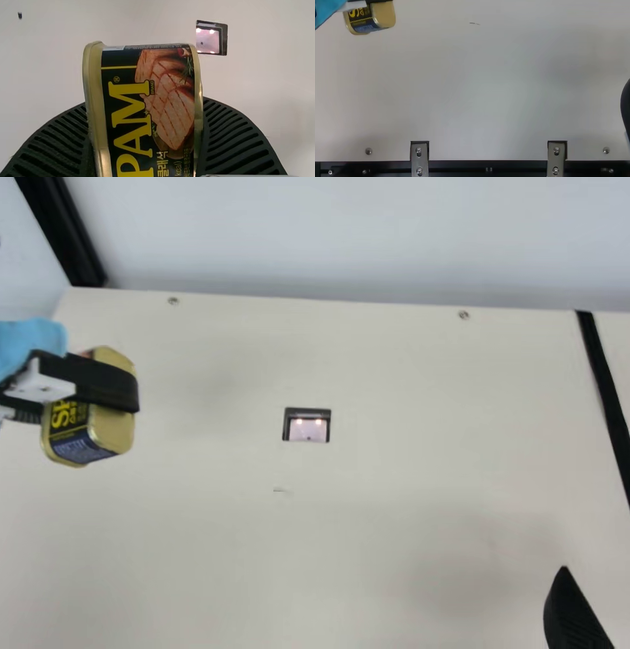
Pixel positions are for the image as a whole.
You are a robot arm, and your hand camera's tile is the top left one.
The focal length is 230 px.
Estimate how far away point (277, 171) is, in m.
0.078
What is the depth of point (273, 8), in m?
0.423
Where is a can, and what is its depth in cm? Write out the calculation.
Location: (150, 137)
Edge pixels: (92, 137), (201, 127)
Size in pixels = √((201 − 92)² + (137 − 127)²) = 109 px
Actual size ≈ 4.7 cm
Depth = focal length × actual size ÷ size in pixels = 230 × 4.7 ÷ 109 = 9.9 cm
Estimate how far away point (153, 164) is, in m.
0.100
